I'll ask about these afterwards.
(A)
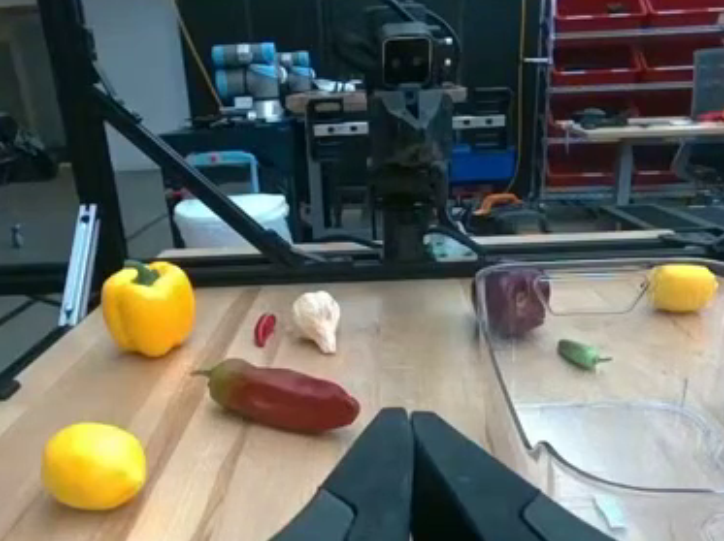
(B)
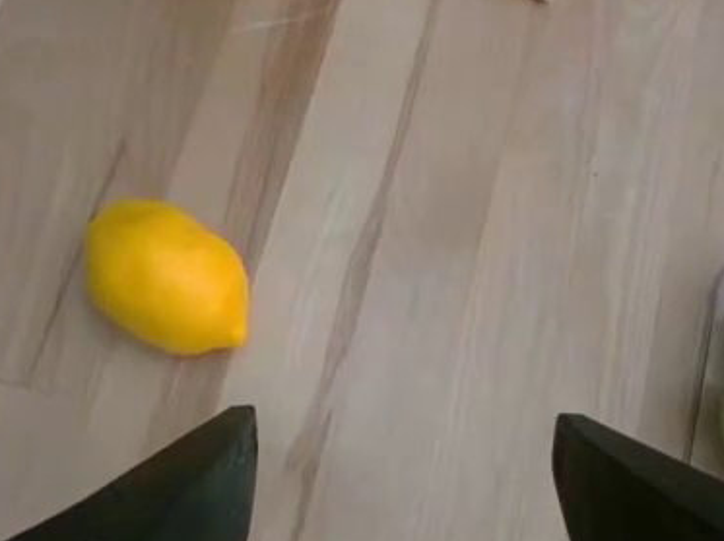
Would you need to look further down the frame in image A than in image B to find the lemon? Yes
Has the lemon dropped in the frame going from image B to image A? Yes
